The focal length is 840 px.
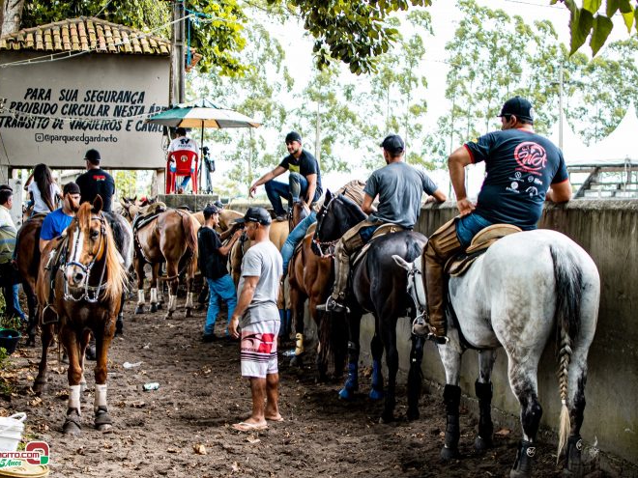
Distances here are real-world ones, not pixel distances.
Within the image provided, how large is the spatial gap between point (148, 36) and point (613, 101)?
40846 mm

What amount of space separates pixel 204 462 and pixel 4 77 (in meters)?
18.2

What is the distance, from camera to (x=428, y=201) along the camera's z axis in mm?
9758

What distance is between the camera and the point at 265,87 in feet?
187

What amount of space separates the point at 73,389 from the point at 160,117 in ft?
41.9

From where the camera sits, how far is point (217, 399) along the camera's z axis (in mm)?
9851

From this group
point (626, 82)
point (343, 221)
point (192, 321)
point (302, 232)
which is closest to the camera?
point (343, 221)

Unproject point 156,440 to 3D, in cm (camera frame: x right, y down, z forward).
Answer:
(-155, 192, 799)

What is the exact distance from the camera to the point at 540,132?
168 feet

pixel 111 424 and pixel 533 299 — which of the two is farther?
pixel 111 424

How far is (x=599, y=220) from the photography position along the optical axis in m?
6.40

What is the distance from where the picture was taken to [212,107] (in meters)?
20.3

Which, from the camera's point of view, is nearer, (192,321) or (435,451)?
(435,451)

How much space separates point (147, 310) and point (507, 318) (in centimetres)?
1180

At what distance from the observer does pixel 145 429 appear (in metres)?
8.42

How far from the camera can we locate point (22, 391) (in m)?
9.43

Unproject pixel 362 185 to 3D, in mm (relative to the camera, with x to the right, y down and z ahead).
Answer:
(555, -670, 10567)

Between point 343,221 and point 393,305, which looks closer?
point 393,305

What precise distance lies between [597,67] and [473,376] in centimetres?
5227

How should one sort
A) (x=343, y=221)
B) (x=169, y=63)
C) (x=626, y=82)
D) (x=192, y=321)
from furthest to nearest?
(x=626, y=82) → (x=169, y=63) → (x=192, y=321) → (x=343, y=221)

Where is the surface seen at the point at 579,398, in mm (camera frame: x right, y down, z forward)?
(1787, 1094, 5740)

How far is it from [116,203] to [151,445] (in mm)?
30597

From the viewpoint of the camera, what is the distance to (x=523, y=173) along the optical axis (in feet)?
21.4
